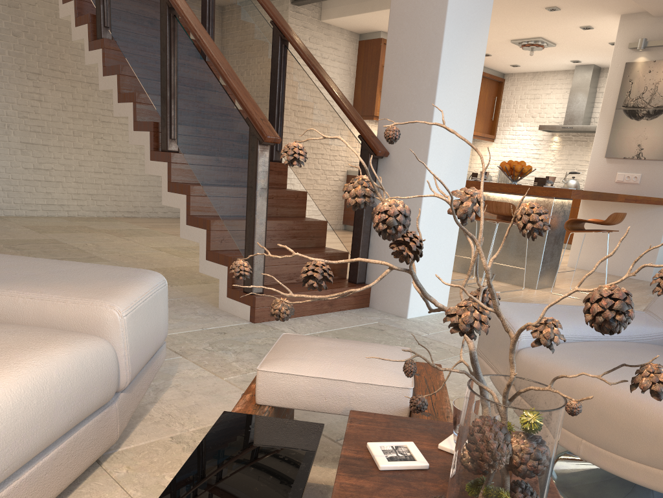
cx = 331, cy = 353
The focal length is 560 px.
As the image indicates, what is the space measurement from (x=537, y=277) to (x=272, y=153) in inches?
105

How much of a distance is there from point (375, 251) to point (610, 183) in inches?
167

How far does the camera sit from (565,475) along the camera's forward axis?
6.03 ft

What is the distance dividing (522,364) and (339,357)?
613 millimetres

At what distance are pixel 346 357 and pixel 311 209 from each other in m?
7.34

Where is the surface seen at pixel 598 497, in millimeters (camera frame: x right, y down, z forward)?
(808, 433, 1707)

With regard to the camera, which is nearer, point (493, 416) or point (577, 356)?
point (493, 416)

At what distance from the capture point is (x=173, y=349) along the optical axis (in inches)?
109

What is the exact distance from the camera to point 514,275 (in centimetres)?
543

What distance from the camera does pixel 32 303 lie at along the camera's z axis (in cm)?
163

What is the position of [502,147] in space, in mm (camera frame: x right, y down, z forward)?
(3149, -3812, 10417)

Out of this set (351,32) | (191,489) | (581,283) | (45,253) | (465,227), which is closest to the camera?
(581,283)

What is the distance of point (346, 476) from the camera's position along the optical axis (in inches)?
39.3

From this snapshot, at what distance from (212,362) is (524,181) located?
360 inches

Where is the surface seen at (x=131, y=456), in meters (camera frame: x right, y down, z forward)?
(-0.62, 0.32, 1.76)

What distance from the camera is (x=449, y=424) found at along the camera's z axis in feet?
4.10

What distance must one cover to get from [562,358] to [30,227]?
633 centimetres

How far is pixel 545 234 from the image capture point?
514cm

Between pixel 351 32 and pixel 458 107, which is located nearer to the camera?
pixel 458 107

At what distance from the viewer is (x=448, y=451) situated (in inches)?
43.9

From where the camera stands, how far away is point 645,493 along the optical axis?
66.8 inches

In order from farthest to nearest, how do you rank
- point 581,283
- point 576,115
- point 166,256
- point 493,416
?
point 576,115, point 166,256, point 493,416, point 581,283

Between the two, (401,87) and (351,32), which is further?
(351,32)
